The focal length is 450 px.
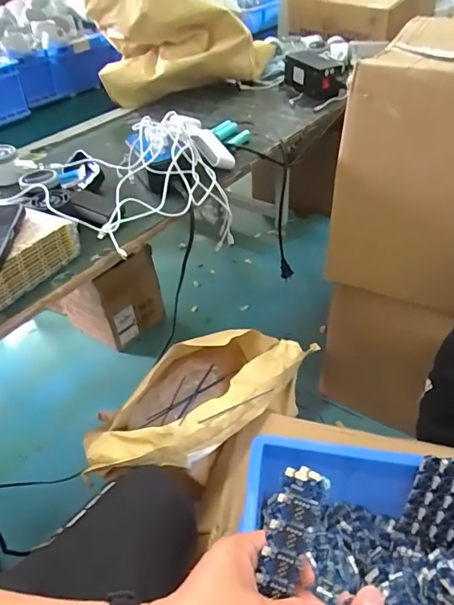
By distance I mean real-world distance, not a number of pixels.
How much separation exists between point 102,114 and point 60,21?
36.1 cm

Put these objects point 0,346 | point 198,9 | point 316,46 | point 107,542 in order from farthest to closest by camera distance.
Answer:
point 0,346 → point 316,46 → point 198,9 → point 107,542

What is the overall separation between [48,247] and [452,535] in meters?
0.628

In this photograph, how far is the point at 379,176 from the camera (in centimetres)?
86.5

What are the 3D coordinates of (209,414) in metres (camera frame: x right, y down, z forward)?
(-0.026, 0.166, 0.666)

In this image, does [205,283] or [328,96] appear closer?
[328,96]

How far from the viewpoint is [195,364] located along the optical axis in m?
0.807

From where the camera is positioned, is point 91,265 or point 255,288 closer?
point 91,265

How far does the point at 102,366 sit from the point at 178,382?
753mm

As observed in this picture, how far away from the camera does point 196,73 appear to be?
1031 millimetres

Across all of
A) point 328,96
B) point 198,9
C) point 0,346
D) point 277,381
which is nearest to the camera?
point 277,381

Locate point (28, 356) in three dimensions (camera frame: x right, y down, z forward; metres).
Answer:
(-0.654, 0.177, 1.454)

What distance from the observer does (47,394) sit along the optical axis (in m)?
1.447

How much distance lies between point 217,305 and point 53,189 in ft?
3.319

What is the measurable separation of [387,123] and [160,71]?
0.507m

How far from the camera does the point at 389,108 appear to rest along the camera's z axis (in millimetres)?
755

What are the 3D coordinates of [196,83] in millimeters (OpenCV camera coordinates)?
(-73, -528, 1069)

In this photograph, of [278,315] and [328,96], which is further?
[278,315]

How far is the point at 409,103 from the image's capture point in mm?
734

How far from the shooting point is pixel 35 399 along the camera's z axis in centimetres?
144.1

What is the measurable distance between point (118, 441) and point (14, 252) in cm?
29.8

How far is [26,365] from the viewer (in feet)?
4.764

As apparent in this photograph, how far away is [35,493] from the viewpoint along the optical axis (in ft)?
3.381
